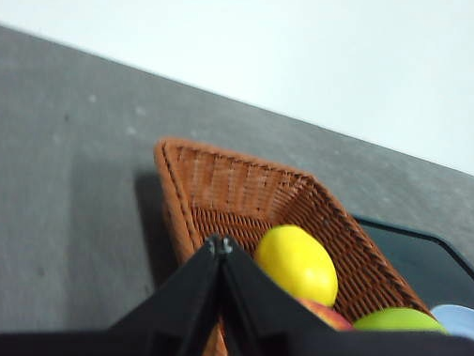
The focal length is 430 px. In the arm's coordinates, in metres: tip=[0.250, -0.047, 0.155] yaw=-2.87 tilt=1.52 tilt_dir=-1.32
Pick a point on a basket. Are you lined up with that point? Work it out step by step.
Basket: pixel (232, 191)
Where the gripper would land if lowered vertically: below the picture
Offset right in the picture ≈ 0.060 m
Offset up in the picture ≈ 0.274 m
Picture right, in the arm's axes = (cos(yaw), sin(yaw)) = (cos(-2.87), sin(-2.87)) = (-0.963, -0.268)
Picture up, in the arm's axes = (-sin(yaw), cos(yaw)) = (0.268, -0.963)
Move = offset right × picture right + offset up × picture up = 0.060 × (-0.963, -0.268) + 0.274 × (0.268, -0.963) = (0.016, -0.280) m
New position = tip + move = (0.250, -0.047) + (0.016, -0.280) = (0.266, -0.327) m
Distance to move = √(0.016² + (-0.280)²) = 0.280 m
Lined up (within 0.02 m)? 0.280 ≥ 0.02, so no
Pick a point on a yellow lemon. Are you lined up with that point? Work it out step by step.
Yellow lemon: pixel (294, 262)
Where the gripper would land if lowered vertically: below the picture
Offset right in the picture ≈ 0.096 m
Offset up in the picture ≈ 0.147 m
Picture right, in the arm's axes = (cos(yaw), sin(yaw)) = (cos(-2.87), sin(-2.87)) = (-0.963, -0.268)
Picture up, in the arm's axes = (-sin(yaw), cos(yaw)) = (0.268, -0.963)
Move = offset right × picture right + offset up × picture up = 0.096 × (-0.963, -0.268) + 0.147 × (0.268, -0.963) = (-0.053, -0.167) m
New position = tip + move = (0.250, -0.047) + (-0.053, -0.167) = (0.197, -0.214) m
Distance to move = √((-0.053)² + (-0.167)²) = 0.175 m
Lined up (within 0.02 m)? 0.175 ≥ 0.02, so no
